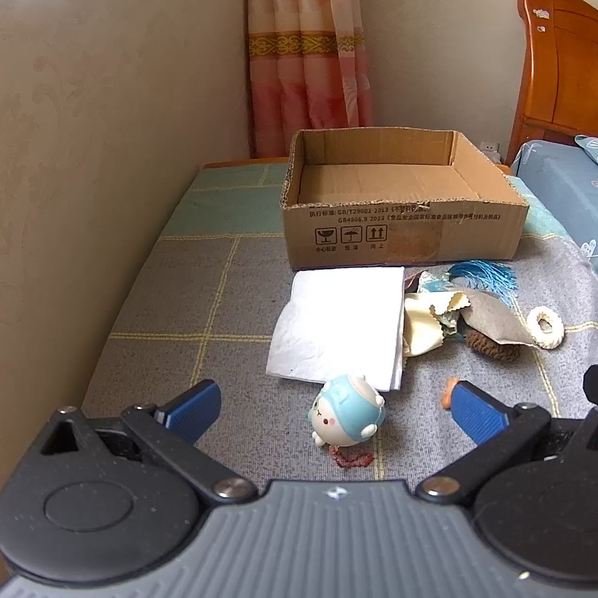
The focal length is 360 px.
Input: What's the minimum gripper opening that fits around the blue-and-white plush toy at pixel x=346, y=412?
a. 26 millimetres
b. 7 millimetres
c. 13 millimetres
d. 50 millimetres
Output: d
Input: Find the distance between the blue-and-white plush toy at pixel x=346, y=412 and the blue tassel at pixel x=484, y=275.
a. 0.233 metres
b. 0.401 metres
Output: a
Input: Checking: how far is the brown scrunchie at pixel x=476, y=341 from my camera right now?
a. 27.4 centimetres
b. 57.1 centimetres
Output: a
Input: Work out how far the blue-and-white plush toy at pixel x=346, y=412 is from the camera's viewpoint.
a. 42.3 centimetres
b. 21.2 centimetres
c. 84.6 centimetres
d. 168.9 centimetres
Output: b
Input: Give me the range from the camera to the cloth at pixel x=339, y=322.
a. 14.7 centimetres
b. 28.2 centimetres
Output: b
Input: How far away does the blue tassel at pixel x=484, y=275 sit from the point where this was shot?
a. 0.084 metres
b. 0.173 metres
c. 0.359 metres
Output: c
